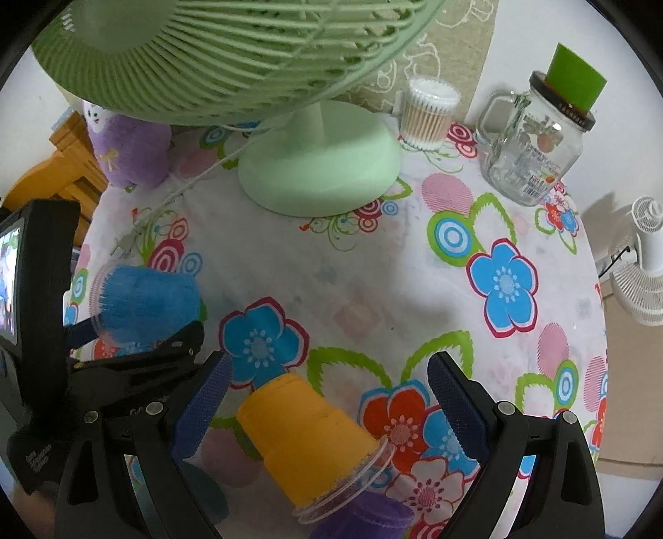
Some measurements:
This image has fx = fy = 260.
* **cotton-swab box pixel:** (427, 114)
* **the spot at (430, 219) range from camera (cm):** 21.7
* **yellow cup (x, y):** (310, 440)
* **farther from viewpoint the spot at (240, 418) vs the spot at (478, 301):** spot at (478, 301)
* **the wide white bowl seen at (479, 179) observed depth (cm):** can't see any wide white bowl
